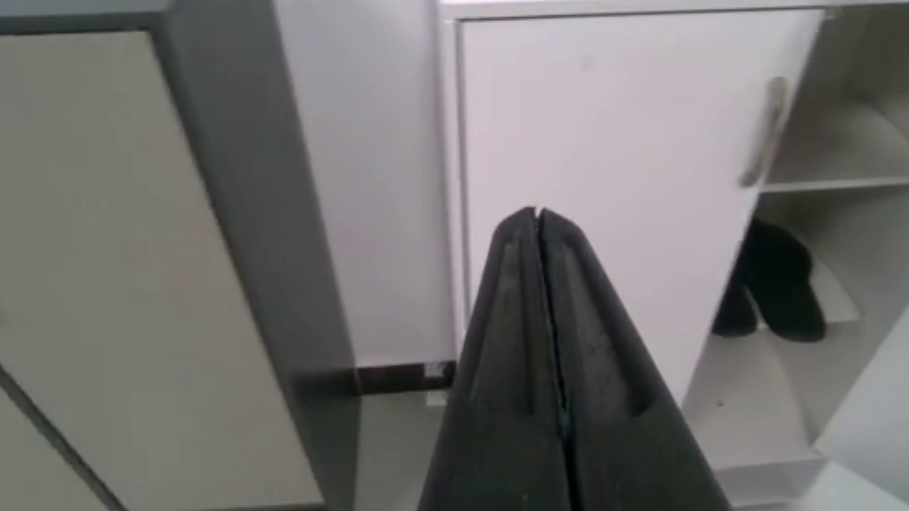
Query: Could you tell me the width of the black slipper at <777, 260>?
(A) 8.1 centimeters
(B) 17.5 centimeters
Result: A
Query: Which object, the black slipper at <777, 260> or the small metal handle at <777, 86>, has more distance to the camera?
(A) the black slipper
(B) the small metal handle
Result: A
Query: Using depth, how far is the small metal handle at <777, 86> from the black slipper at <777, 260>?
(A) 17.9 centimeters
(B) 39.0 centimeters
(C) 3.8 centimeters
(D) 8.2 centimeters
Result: B
